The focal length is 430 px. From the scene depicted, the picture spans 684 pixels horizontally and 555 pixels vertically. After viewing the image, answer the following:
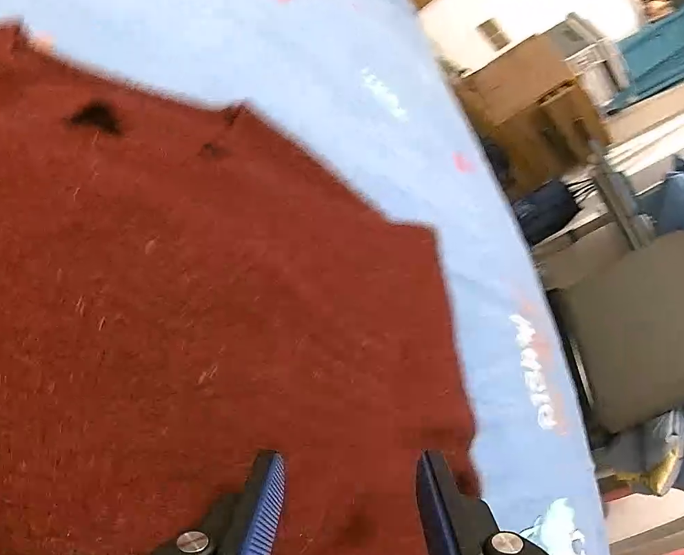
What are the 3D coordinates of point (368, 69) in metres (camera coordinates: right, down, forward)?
(0.044, -0.368, 0.682)

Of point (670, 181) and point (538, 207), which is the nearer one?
point (670, 181)

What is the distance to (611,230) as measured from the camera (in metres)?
1.623

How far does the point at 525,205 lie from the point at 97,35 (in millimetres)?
1704

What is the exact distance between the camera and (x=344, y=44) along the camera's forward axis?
671mm

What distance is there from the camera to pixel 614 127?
170.5cm

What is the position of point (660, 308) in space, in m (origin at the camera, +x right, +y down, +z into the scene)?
(0.705, 0.036, 0.754)

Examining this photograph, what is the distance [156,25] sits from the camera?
1.128ft

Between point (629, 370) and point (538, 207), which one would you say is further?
point (538, 207)

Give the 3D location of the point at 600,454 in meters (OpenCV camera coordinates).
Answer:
(0.623, 0.395, 0.813)

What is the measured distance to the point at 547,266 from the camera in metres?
1.804

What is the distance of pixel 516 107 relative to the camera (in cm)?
156.9

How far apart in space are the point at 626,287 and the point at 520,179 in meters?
1.141

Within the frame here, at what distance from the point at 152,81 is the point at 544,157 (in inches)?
72.48

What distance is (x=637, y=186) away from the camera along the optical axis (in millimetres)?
1735

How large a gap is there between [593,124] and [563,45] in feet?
1.250

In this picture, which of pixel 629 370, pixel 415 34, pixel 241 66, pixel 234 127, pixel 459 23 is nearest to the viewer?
pixel 234 127

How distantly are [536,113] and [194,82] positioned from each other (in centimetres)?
162.0

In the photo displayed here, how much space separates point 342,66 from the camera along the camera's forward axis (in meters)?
0.604

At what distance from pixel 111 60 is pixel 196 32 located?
13.7 centimetres

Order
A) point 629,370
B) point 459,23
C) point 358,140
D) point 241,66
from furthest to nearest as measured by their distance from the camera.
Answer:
point 459,23 > point 629,370 > point 358,140 > point 241,66

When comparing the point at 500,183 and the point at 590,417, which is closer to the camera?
the point at 590,417

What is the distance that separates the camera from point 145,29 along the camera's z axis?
329 mm
